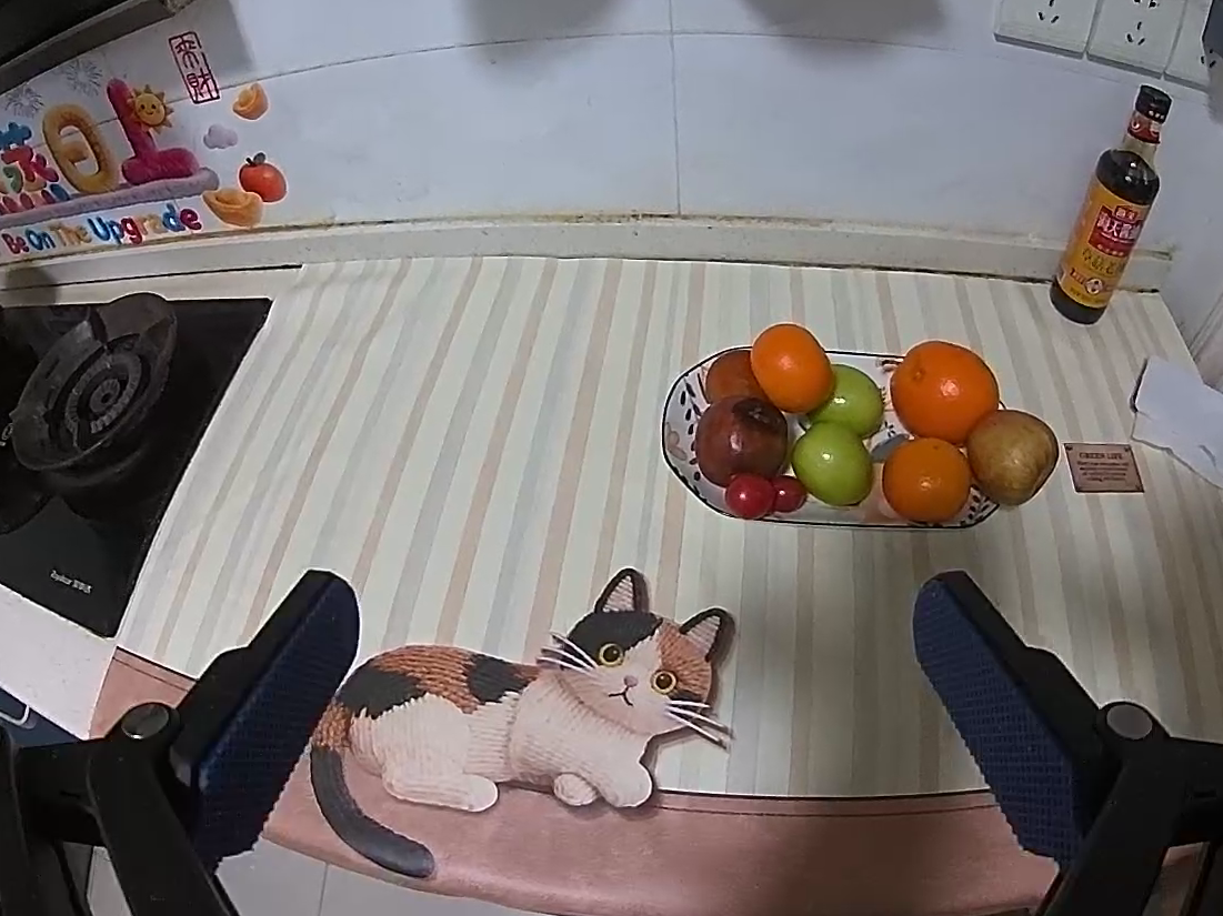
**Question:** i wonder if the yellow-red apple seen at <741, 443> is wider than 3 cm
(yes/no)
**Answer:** yes

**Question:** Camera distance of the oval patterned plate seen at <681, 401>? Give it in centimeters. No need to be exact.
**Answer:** 52

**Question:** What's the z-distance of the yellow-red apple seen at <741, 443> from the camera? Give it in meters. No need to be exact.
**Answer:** 0.44

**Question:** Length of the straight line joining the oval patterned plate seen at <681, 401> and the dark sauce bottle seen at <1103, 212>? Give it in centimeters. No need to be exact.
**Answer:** 42

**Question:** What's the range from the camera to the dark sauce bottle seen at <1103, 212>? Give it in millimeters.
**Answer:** 491

